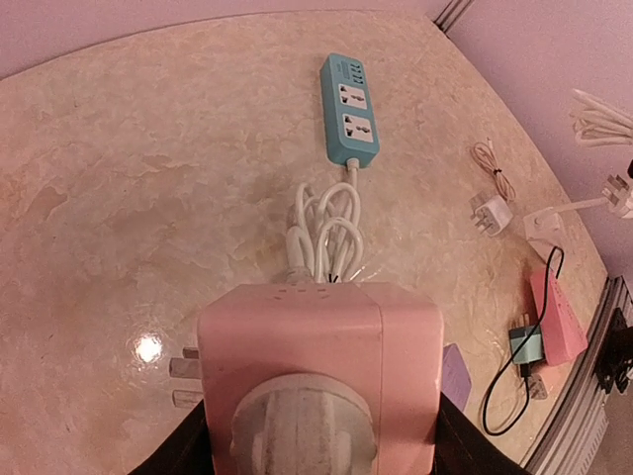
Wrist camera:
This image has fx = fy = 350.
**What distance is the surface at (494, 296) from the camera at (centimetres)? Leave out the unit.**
39.5

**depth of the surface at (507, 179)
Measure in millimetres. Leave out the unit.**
507

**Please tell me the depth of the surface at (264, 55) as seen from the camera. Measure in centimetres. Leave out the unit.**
40.3

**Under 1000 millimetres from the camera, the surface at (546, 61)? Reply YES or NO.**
YES.

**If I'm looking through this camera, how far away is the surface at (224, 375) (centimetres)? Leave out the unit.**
7.5

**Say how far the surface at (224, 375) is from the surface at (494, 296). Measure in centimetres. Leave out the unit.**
40.3

